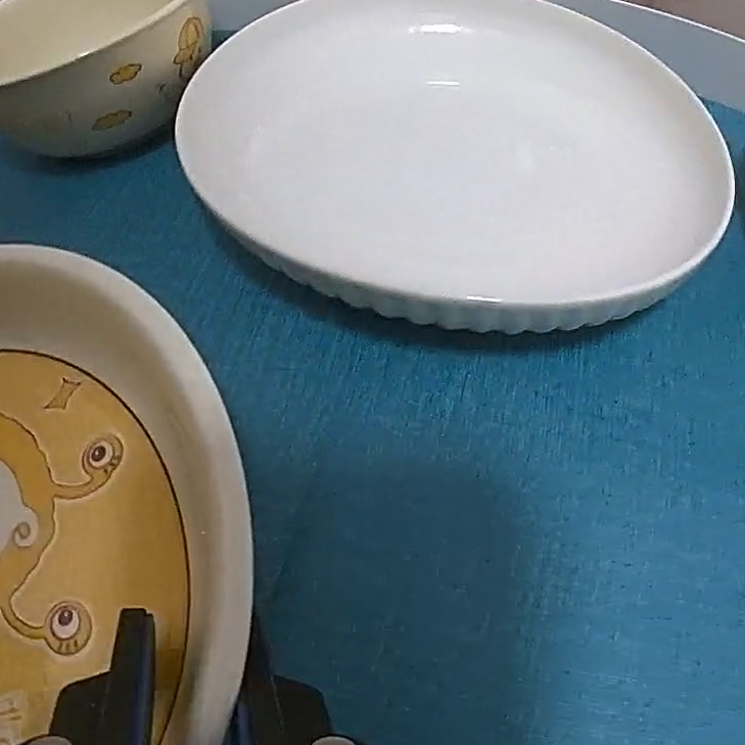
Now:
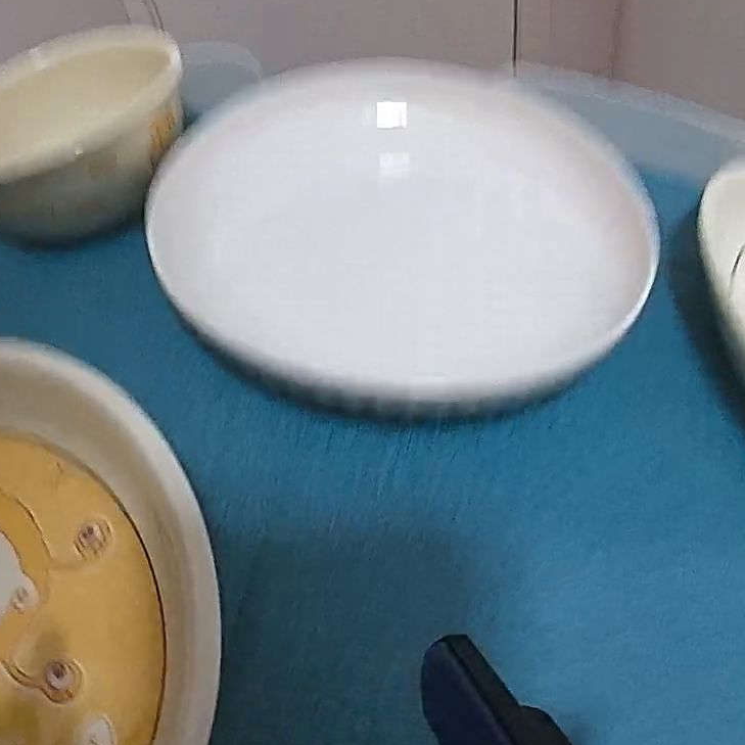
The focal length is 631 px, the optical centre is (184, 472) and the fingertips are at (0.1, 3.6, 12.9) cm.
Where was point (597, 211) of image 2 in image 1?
[664, 133]
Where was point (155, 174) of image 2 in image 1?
[185, 85]
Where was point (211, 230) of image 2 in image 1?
[247, 134]
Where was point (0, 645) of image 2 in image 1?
out of view
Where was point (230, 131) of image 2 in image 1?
[267, 38]
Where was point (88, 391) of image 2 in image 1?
[107, 296]
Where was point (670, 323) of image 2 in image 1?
[743, 257]
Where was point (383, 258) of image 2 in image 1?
[438, 170]
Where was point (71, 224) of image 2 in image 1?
[91, 137]
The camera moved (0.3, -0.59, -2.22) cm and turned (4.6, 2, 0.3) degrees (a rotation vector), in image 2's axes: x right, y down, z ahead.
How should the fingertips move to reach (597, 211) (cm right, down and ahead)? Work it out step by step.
Same point in image 1: (664, 133)
Lens distortion: too large to triangulate
Depth ≈ 16.0 cm
Right of the camera ≈ 13.5 cm
Down from the camera ≈ -8.5 cm
From the fingertips = (right, down, depth) − fingertips = (13.5, -8.5, 16.0) − (0.1, 3.6, 12.9) = (13.4, -12.1, 3.1) cm
If I closed now, would that point be between the fingertips? no
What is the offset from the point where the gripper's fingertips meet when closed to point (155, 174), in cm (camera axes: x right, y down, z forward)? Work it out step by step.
Same point in image 1: (185, 85)
Lens distortion: too large to triangulate
Depth ≈ 22.9 cm
Right of the camera ≈ -1.1 cm
Down from the camera ≈ -11.8 cm
From the fingertips = (right, down, depth) − fingertips = (-1.1, -11.8, 22.9) − (0.1, 3.6, 12.9) = (-1.2, -15.4, 10.0) cm
If I closed now, would that point be between the fingertips? no
